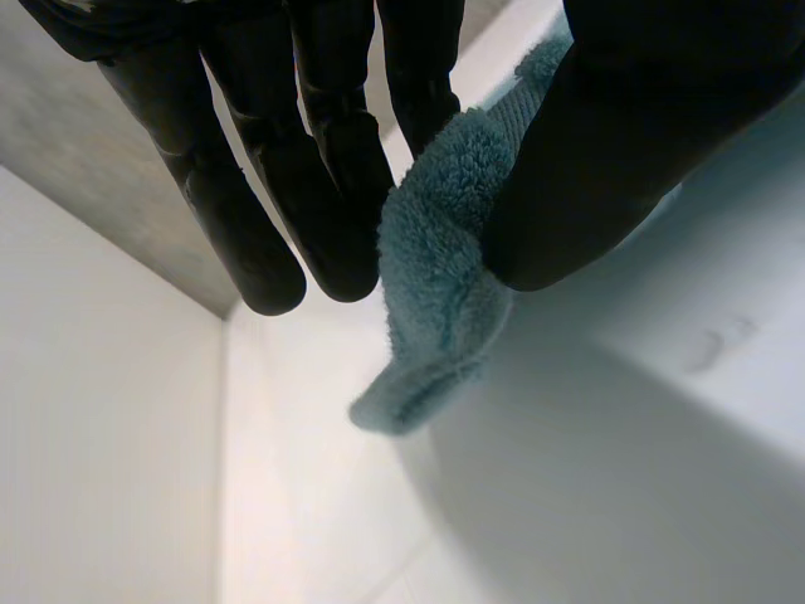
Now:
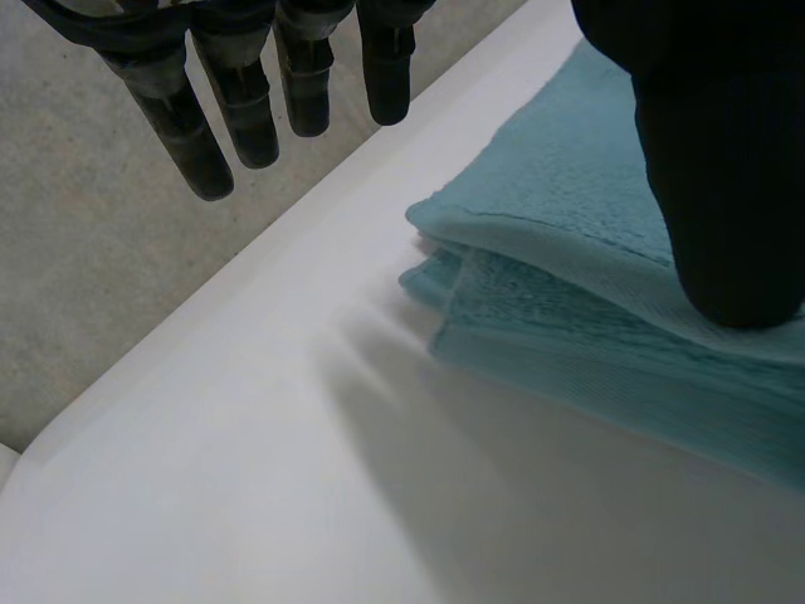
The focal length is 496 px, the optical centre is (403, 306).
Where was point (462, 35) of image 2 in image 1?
out of view
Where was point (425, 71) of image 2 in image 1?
out of view
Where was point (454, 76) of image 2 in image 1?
out of view
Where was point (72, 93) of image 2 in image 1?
out of view
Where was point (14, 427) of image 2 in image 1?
[216, 300]
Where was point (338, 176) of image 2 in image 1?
[480, 50]
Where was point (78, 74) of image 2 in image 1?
out of view
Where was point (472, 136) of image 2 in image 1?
out of view
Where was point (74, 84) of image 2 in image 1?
out of view
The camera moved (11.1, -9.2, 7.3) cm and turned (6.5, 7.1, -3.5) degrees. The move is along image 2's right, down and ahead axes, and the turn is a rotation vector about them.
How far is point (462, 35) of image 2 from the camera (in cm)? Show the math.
Match in image 1: out of view, so can't triangulate
Depth ≈ 65.0 cm
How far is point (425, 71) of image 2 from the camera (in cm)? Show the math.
Match in image 1: out of view, so can't triangulate
Depth ≈ 64.5 cm
